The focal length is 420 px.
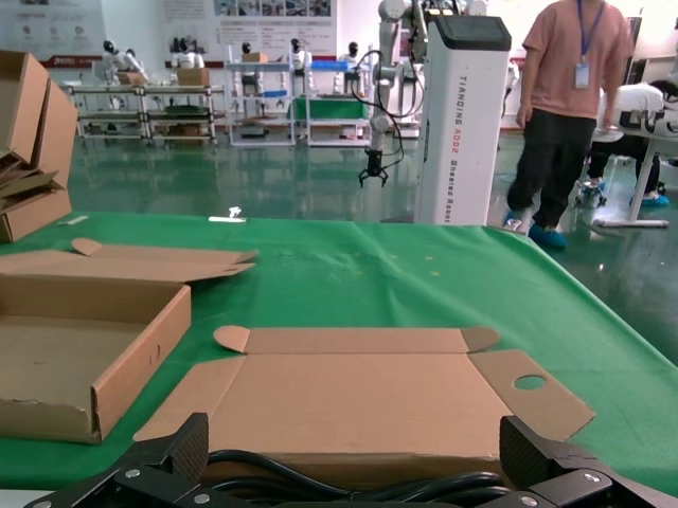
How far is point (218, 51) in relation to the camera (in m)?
6.109

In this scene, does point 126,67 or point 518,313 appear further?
point 126,67

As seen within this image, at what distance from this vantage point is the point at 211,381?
0.388 meters

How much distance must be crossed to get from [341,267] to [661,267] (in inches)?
99.73

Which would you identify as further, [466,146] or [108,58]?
[108,58]

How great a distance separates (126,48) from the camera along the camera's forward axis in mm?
6030

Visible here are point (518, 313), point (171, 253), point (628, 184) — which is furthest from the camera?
point (628, 184)

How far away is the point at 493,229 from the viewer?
83.9 centimetres

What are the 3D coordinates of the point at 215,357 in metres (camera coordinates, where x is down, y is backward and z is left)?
(0.109, -0.444, 0.134)

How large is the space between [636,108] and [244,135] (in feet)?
16.111

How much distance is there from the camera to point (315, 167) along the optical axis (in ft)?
15.942

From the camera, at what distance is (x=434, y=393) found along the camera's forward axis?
1.171 ft

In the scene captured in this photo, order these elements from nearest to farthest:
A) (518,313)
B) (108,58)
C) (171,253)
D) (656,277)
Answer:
(518,313), (171,253), (656,277), (108,58)

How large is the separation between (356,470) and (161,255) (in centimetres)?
52.6

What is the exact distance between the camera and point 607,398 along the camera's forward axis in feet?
1.299

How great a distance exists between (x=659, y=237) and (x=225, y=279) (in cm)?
322.5

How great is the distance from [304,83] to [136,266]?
5479 mm

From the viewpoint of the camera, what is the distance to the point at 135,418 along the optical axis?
0.360 metres

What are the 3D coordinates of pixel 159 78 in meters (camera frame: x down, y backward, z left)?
(-2.670, -6.208, 2.738)

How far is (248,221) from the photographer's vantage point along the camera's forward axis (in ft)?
2.770

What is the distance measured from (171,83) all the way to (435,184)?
5.560m

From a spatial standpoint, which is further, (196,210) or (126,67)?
(126,67)

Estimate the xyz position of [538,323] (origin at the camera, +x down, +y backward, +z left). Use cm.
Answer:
(8.5, -52.0, -24.9)
